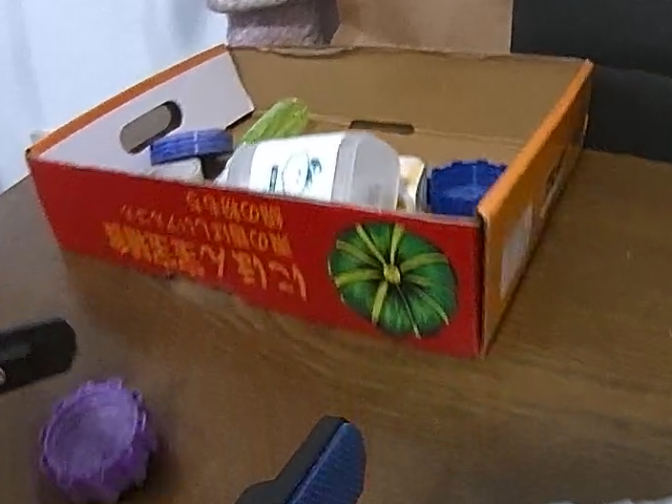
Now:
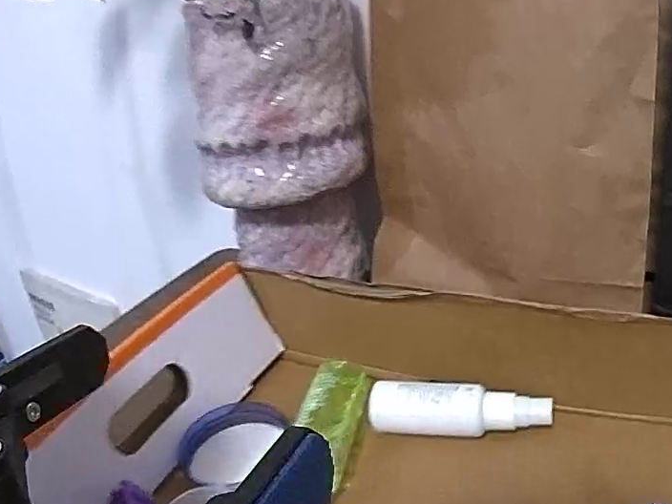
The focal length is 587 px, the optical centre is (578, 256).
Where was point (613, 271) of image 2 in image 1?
[490, 43]
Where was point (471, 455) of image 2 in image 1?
hidden
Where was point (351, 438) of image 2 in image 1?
hidden
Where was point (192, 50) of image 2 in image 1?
out of view
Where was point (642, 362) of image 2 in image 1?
[497, 91]
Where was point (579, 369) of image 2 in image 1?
[454, 100]
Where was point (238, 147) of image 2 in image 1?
out of view
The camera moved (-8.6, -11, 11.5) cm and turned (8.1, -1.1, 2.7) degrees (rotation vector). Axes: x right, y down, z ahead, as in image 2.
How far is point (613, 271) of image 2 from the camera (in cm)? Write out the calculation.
In image 1: (490, 43)
Lens distortion: too large to triangulate
Estimated depth: about 34.6 cm
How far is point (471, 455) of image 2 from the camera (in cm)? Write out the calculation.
In image 1: hidden, so can't triangulate
Estimated depth: about 28.6 cm
